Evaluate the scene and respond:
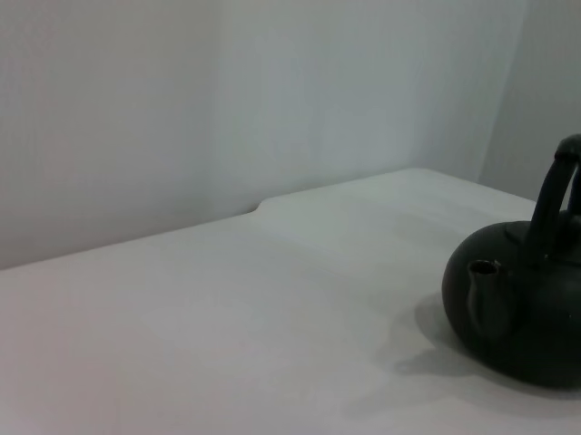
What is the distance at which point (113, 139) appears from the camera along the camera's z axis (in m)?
0.45

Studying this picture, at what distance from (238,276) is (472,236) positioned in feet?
0.59

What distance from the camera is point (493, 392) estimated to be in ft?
1.13

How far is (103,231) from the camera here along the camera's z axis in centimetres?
47.9

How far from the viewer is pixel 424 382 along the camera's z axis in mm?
344

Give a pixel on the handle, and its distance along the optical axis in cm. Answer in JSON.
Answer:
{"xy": [555, 194], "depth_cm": 33.3}

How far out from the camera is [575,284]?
0.33 m

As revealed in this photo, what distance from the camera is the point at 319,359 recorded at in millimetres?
353

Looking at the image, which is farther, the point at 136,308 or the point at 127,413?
the point at 136,308

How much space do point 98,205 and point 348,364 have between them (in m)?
0.25

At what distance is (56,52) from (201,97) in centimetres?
13.7

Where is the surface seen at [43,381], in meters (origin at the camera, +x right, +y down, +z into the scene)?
(-0.130, 0.088, 0.302)

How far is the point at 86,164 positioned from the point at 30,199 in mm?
50

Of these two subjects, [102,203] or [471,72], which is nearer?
[102,203]

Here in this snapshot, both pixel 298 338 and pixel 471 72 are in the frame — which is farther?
pixel 471 72

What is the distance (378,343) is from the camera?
0.38 m

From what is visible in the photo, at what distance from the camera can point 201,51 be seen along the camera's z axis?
1.560 feet

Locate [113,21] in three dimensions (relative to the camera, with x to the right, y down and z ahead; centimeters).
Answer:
(-12.5, -14.6, 40.9)
